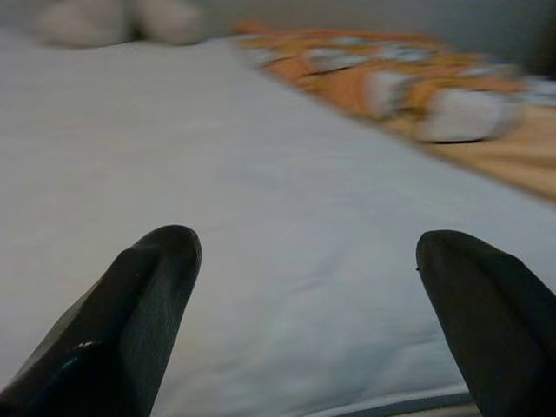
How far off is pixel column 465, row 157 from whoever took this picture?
approx. 53.1 centimetres
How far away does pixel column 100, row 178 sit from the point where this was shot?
approx. 46.3 centimetres
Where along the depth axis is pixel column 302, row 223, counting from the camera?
approx. 41.4 centimetres
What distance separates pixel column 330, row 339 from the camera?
approx. 31.6 centimetres
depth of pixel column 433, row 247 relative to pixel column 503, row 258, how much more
approx. 2.0 centimetres
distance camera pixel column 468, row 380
approx. 7.8 centimetres
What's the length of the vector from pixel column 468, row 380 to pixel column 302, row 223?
approx. 33.8 centimetres
